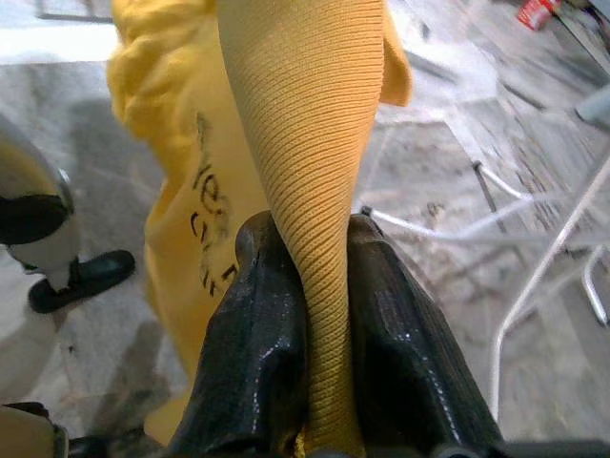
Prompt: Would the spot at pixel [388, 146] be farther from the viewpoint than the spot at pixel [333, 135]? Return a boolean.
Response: True

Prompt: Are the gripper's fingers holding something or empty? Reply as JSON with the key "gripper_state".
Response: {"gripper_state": "holding something"}

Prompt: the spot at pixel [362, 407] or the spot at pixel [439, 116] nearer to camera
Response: The spot at pixel [362, 407].

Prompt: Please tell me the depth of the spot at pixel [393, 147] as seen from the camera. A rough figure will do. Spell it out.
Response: One hundred fourteen centimetres.

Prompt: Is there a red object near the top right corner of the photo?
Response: Yes, there is a small red object near the top right corner.

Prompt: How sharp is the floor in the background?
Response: Blurry and out of focus

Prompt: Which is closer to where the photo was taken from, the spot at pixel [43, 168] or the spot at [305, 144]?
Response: The spot at [305, 144].

